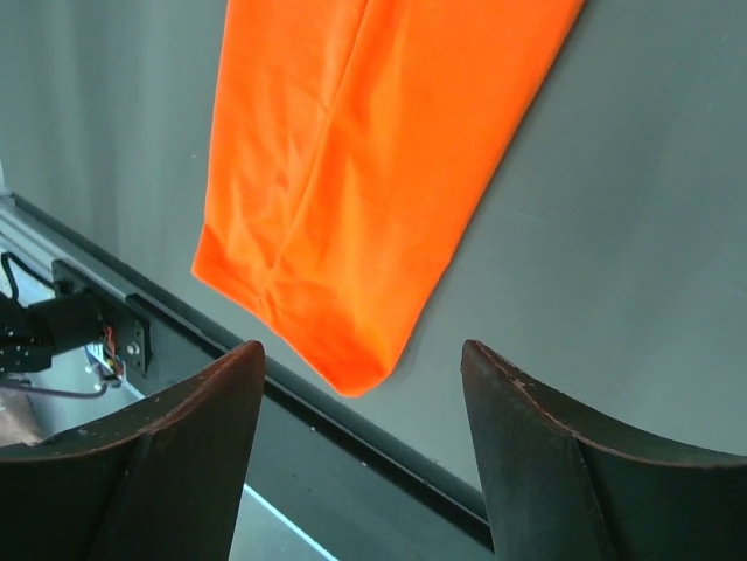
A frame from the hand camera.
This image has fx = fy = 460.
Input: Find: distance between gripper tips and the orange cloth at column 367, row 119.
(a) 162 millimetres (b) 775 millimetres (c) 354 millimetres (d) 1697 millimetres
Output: a
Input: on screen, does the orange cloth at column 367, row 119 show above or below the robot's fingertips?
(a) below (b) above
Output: b
